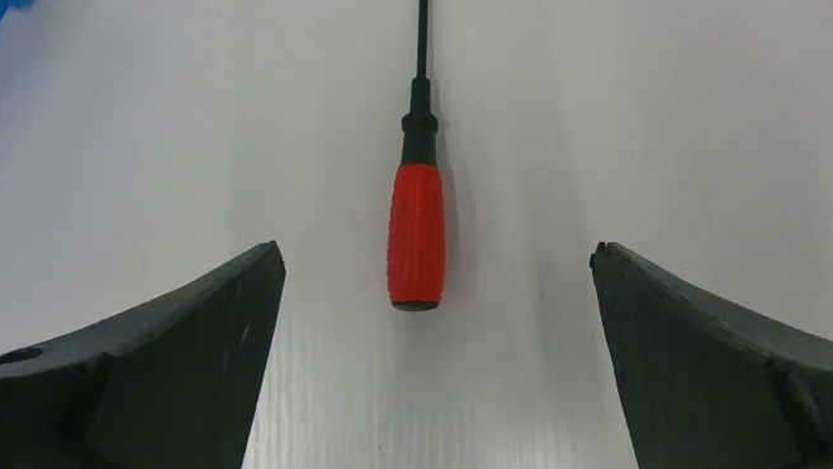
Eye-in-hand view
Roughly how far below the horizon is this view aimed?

About 79°.

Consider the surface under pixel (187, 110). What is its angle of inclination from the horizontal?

About 0°.

